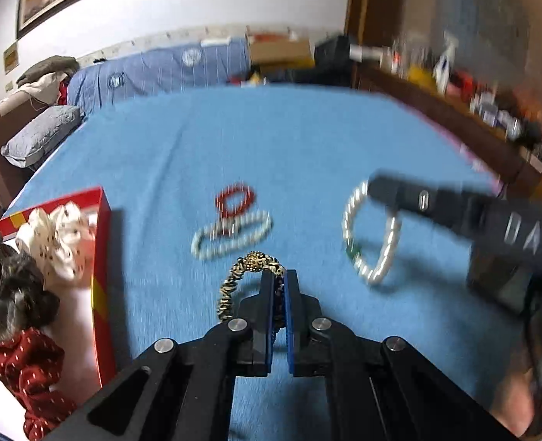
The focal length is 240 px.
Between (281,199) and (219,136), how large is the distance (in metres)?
0.17

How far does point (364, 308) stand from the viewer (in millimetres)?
156

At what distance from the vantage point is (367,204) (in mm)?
240

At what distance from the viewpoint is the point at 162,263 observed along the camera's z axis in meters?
0.17

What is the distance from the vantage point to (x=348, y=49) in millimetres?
1119

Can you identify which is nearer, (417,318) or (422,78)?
(417,318)

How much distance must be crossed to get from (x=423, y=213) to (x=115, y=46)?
2.16 meters

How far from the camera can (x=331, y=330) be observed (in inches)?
2.99

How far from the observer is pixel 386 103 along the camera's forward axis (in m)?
0.55

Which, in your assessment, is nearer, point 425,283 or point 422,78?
point 425,283

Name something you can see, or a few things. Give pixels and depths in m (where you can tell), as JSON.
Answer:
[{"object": "small pearl bracelet", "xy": [231, 235]}, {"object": "blue bedspread", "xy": [282, 150], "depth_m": 0.310}, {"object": "red box", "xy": [102, 266], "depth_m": 0.156}, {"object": "leopard-print hair tie", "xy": [230, 290]}, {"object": "red bead bracelet", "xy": [235, 199]}]

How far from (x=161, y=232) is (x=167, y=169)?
0.350 feet

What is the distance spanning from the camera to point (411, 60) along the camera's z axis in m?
0.65

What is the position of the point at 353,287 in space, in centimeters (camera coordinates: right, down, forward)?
(6.3, 5.2, 16.9)

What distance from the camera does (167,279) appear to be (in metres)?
0.17

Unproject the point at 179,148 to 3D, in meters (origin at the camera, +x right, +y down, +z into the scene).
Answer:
(-0.128, -0.100, 0.305)

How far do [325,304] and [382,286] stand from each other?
0.05 metres

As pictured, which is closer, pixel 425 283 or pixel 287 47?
pixel 425 283
